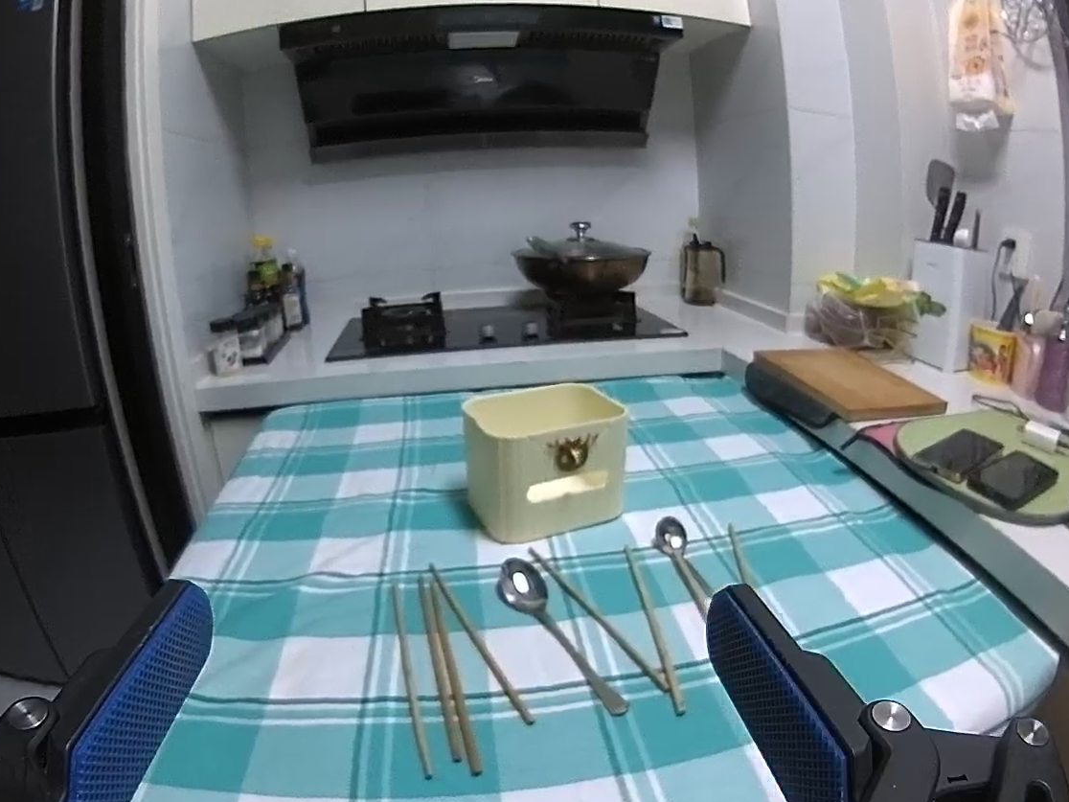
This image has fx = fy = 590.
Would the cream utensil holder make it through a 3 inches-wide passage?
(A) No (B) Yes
A
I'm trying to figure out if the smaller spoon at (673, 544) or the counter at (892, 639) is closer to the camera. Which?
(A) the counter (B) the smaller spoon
A
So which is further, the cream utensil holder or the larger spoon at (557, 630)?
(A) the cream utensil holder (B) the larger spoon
A
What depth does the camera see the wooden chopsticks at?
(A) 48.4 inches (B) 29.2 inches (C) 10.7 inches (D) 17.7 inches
D
